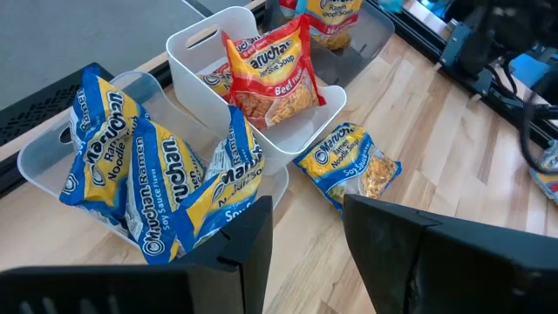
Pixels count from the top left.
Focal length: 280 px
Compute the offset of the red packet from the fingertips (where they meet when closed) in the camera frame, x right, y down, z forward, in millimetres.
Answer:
(-22, -117, 214)
